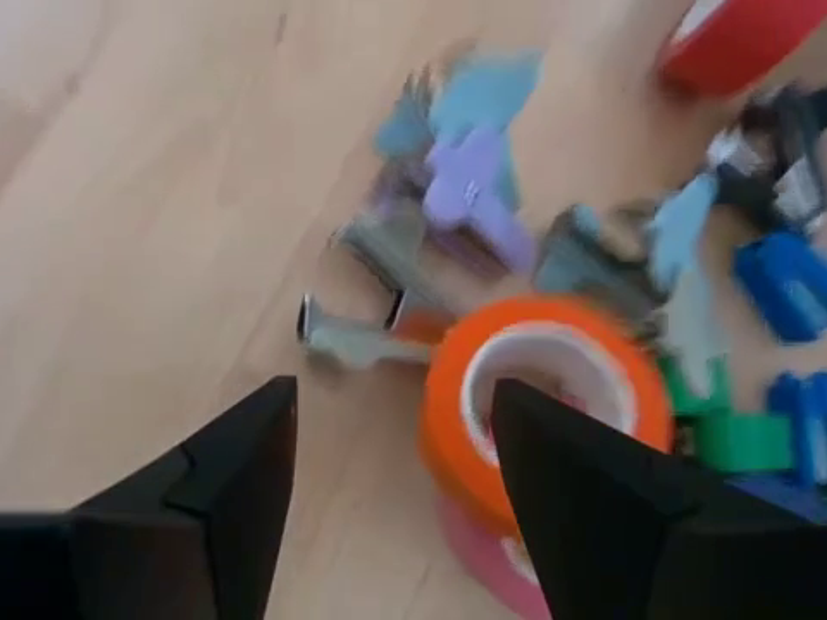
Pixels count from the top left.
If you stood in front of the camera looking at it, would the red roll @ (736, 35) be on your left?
yes

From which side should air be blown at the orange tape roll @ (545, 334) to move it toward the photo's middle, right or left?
right

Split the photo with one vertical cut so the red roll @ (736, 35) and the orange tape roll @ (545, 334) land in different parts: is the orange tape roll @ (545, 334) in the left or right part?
left

